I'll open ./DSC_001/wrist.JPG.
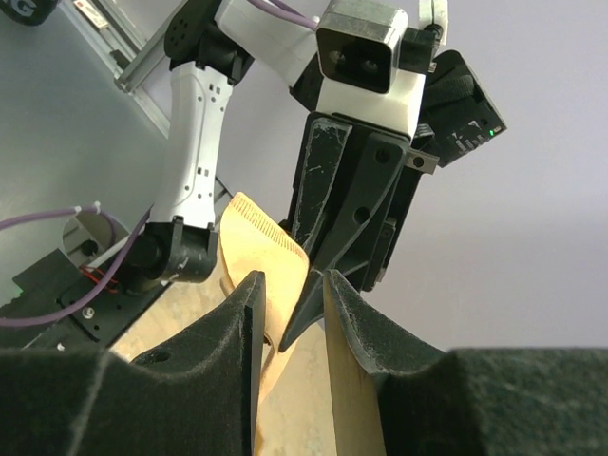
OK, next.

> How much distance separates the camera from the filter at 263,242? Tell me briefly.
Approximately 18 cm.
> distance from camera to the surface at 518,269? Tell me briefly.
70 cm or so.
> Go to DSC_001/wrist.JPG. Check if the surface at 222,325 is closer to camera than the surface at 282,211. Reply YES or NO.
YES
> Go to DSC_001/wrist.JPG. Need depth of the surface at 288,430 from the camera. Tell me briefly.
Roughly 65 cm.
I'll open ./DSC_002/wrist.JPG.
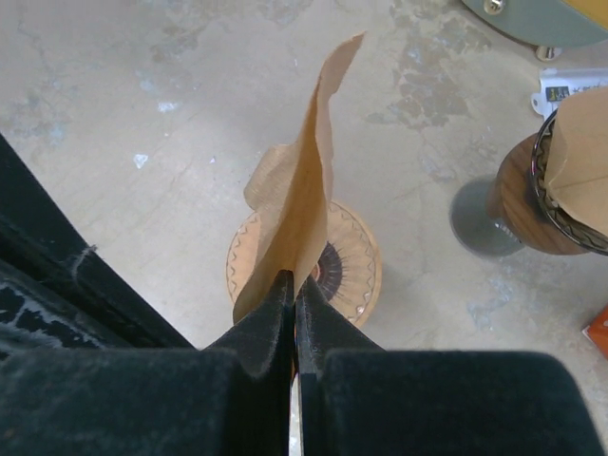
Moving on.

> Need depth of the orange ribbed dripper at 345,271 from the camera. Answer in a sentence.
That's 31 cm.
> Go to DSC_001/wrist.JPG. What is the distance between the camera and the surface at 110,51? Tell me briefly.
About 73 cm from the camera.
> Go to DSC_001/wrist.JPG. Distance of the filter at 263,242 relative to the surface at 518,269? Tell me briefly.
~65 cm
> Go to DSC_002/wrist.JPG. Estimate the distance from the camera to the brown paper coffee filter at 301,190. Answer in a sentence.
I'd say 12 cm.
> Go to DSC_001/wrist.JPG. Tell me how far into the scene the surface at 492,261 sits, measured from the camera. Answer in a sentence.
The camera is 71 cm from the surface at 492,261.
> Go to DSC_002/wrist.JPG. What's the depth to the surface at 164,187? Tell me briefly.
Depth: 47 cm.
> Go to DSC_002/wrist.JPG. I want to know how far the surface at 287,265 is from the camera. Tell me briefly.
Somewhere near 13 cm.
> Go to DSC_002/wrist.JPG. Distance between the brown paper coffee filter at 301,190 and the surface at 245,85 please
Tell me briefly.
Approximately 40 cm.
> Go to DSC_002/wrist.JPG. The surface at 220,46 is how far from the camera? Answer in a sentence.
It's roughly 49 cm from the lens.
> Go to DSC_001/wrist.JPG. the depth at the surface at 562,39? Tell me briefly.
Maybe 54 cm.
